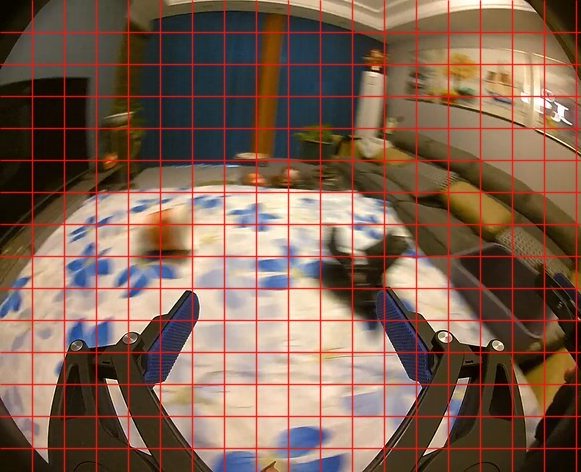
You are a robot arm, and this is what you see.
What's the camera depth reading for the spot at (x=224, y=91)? 8.1 feet.
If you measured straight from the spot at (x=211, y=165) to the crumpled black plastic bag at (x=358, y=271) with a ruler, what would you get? 10.2 feet.
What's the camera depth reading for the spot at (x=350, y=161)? 7.6 feet.
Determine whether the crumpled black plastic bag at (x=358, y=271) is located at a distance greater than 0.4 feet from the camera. Yes.
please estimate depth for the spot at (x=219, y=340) 0.6 feet.
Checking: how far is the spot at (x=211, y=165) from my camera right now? 9.7 feet.
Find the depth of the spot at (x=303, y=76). 8.4 feet.
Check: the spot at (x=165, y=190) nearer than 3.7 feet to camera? Yes.
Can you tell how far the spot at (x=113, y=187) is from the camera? 5.0 feet.
